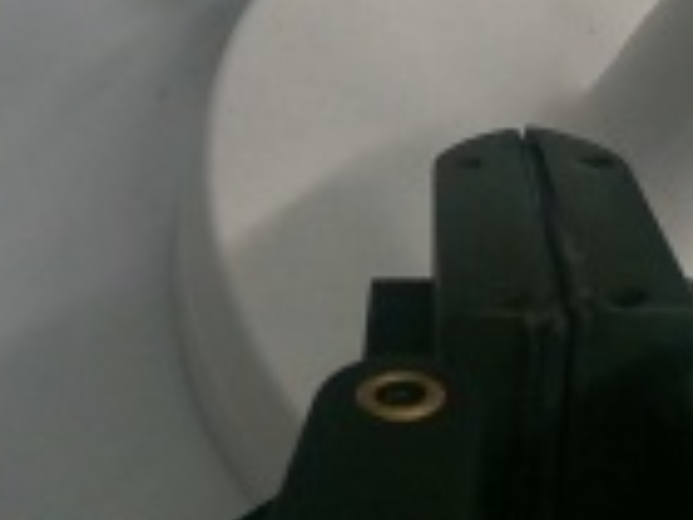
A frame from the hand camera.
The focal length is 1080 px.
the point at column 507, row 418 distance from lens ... 79 millimeters
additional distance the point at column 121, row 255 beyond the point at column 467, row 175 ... 47 millimeters
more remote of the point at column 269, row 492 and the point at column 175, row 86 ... the point at column 175, row 86
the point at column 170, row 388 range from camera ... 135 millimeters
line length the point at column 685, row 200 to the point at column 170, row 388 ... 69 millimeters
